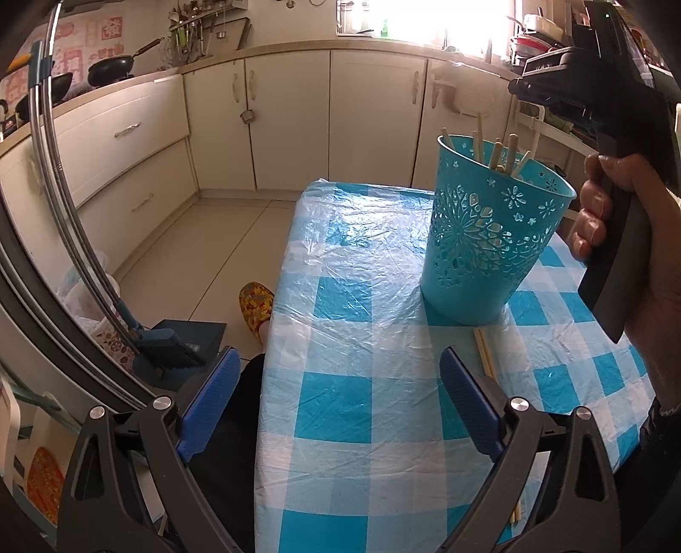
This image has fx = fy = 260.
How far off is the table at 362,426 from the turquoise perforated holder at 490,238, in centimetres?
16.8 centimetres

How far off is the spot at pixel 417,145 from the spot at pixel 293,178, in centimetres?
58.8 centimetres

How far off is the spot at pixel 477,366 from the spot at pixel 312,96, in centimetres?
108.3 centimetres

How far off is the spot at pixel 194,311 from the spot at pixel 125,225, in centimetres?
52.1 centimetres

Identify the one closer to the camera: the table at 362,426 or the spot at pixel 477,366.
the table at 362,426

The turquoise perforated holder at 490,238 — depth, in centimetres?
17.0 centimetres

